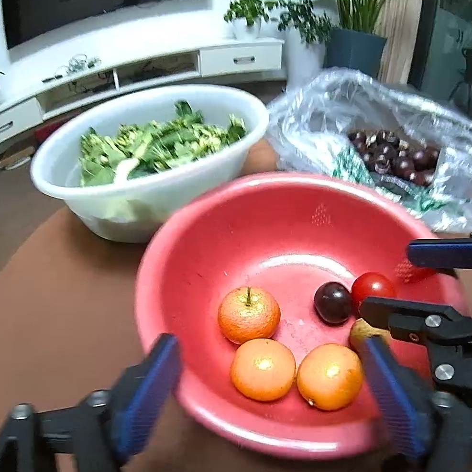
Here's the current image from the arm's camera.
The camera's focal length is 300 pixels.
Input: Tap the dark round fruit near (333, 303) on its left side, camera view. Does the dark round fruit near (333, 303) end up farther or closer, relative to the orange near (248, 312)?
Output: Farther
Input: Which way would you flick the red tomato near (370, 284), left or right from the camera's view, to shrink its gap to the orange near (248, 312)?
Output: Left
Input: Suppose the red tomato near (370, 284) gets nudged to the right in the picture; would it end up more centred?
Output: No
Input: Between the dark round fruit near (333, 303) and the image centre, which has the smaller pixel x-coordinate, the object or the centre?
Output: The centre
